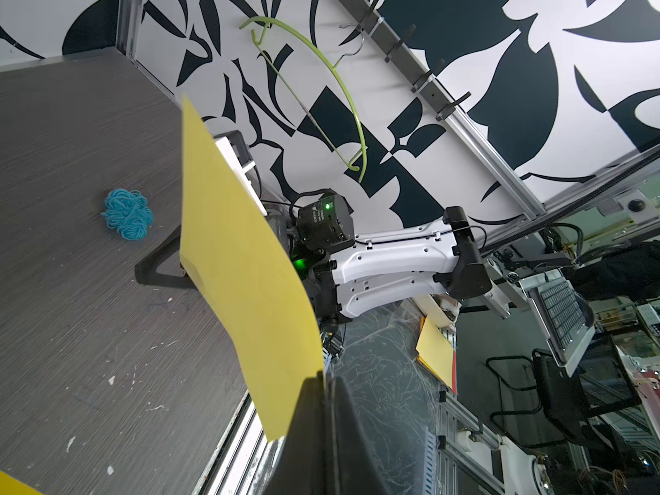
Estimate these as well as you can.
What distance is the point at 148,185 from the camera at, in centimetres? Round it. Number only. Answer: 57
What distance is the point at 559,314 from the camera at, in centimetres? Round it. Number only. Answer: 65
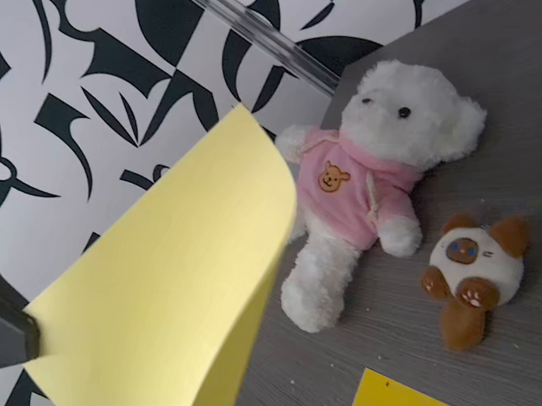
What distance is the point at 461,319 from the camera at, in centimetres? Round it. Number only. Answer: 40
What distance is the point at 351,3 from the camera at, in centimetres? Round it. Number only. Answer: 74
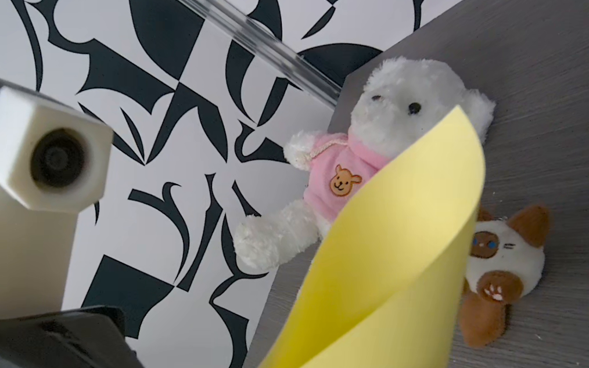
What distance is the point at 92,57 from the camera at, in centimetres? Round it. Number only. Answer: 68
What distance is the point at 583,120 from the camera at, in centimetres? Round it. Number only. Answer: 37
